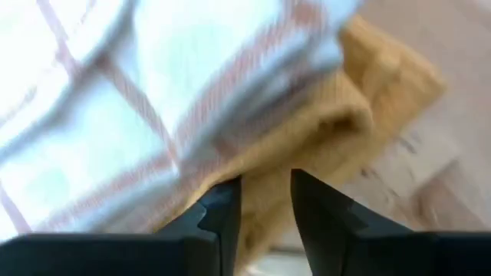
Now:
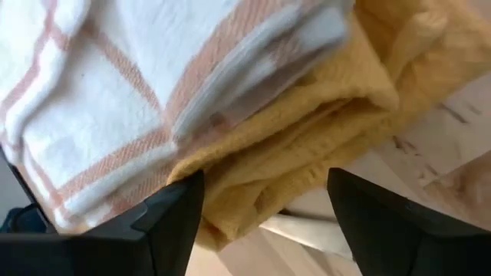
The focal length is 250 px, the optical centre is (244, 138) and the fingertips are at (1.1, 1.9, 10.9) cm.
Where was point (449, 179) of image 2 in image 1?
[409, 201]
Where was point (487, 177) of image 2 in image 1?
[437, 197]
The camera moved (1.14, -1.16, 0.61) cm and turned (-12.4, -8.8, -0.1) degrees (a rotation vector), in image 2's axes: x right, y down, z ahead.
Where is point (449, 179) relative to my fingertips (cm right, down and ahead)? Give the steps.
Match in image 1: (409, 201)
Lens distortion: small
With the camera's turn undone = (409, 201) rotated by (12.4, 8.8, 0.1) degrees = (464, 150)
Disparity in y = 150 - 179 = -29 px
Pixels from centre = 150 - 138 = 12 px
Depth = (focal length * move down - pixels from centre * move ahead) / disparity = (250 * (-1.16) - 12 * 0.61) / (-29) = (-290 - 7.32) / (-29) = -297.32 / (-29) = 10.3 cm
Right of the camera = (x - centre x) * depth / focal length = (449 - 244) * 10.3 / 250 = 8.4 cm
Down from the camera = (y - centre y) * depth / focal length = (179 - 138) * 10.3 / 250 = 1.7 cm
From the fingertips = (right, down, depth) - fingertips = (8.4, 1.7, 10.3) - (1.1, 1.9, 10.9) = (7.3, -0.2, -0.6) cm
Between the fingers? no
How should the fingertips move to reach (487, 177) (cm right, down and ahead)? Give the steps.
Match in image 1: (437, 197)
Lens distortion: small
With the camera's turn undone = (437, 197) rotated by (12.4, 8.8, 0.1) degrees = (500, 147)
Disparity in y = 147 - 177 = -30 px
Pixels from centre = 147 - 138 = 9 px
Depth = (focal length * move down - pixels from centre * move ahead) / disparity = (250 * (-1.16) - 9 * 0.61) / (-30) = (-290 - 5.49) / (-30) = -295.49 / (-30) = 9.8 cm
Right of the camera = (x - centre x) * depth / focal length = (487 - 244) * 9.8 / 250 = 9.5 cm
Down from the camera = (y - centre y) * depth / focal length = (177 - 138) * 9.8 / 250 = 1.5 cm
From the fingertips = (right, down, depth) - fingertips = (9.5, 1.5, 9.8) - (1.1, 1.9, 10.9) = (8.4, -0.4, -1.1) cm
Between the fingers? no
